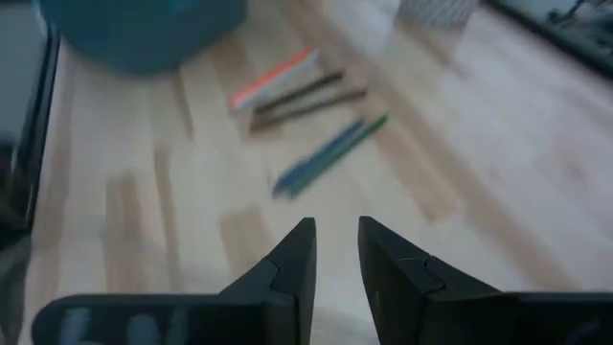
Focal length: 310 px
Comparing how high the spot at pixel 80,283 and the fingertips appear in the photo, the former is lower.
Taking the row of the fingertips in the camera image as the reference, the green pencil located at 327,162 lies above it.
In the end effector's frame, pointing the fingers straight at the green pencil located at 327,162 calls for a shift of 0.9 cm to the right and 4.6 cm down.
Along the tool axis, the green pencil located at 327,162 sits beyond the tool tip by 20.7 cm.
